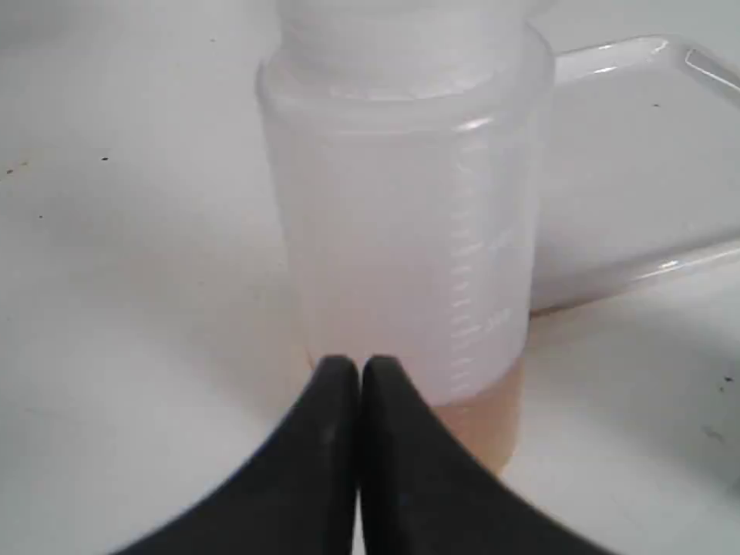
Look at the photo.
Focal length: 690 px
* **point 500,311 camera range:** 0.180 m
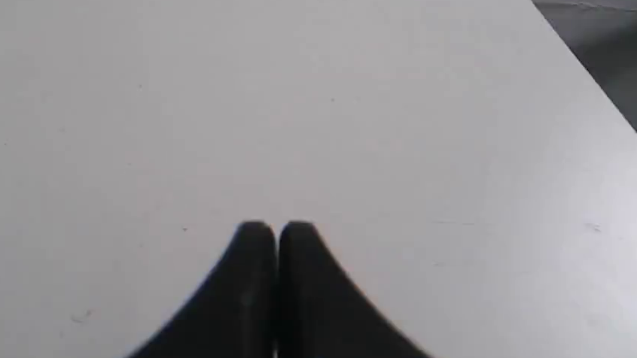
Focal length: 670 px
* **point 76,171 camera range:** 0.359 m
